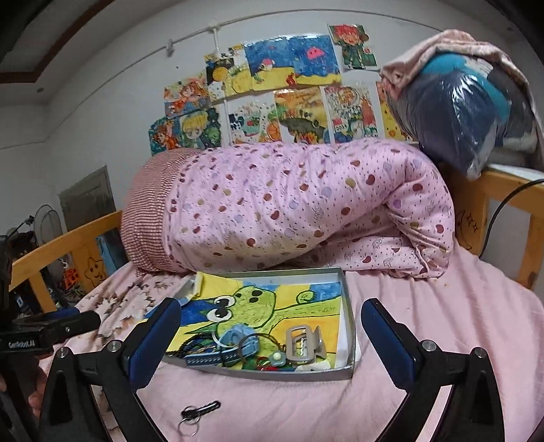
* **camera range to the grey hair clip seen at x=302, y=340:** 26cm
* **camera-to-blue watch seen at x=236, y=339 distance:** 27cm
* **the shallow grey tray seen at x=261, y=374 depth:** 22cm
